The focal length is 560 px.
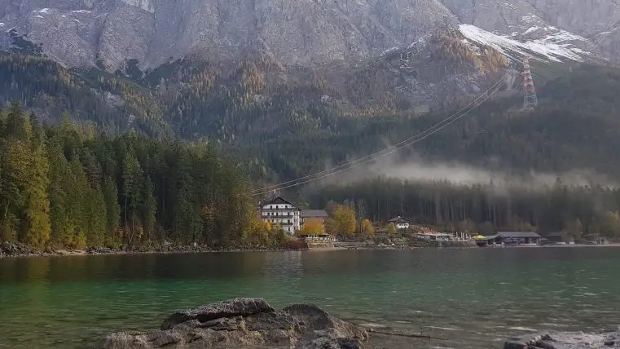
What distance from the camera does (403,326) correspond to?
29026 millimetres

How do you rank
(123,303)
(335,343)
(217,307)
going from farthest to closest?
(123,303), (217,307), (335,343)

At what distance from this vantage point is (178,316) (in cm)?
2619

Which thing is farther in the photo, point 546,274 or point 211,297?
point 546,274

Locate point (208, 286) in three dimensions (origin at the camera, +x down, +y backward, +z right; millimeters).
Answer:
(9934, -49245, -9075)

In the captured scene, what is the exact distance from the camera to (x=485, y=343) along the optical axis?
24.4 m

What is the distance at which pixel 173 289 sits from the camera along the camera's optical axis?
47.2 m

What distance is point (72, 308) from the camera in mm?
33406

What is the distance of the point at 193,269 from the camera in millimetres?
71072

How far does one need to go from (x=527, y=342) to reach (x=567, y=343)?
3.45 ft

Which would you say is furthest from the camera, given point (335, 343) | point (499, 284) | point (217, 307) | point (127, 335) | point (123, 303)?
point (499, 284)

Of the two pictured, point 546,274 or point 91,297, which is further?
point 546,274

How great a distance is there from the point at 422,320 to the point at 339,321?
23.0 ft

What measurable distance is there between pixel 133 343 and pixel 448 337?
13851 mm

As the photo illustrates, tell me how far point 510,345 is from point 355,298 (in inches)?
1016

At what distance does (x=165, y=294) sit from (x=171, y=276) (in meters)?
17.0

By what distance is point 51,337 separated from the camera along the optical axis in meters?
24.1

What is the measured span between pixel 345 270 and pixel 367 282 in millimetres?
19651

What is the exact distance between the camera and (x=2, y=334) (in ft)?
79.1

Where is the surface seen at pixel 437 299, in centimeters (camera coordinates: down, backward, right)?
(910, -4163, 927)

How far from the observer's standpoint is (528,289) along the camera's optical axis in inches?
1979

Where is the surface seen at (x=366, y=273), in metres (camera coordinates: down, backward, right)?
(12.15, -69.47, 6.82)

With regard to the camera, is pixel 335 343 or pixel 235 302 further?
pixel 235 302
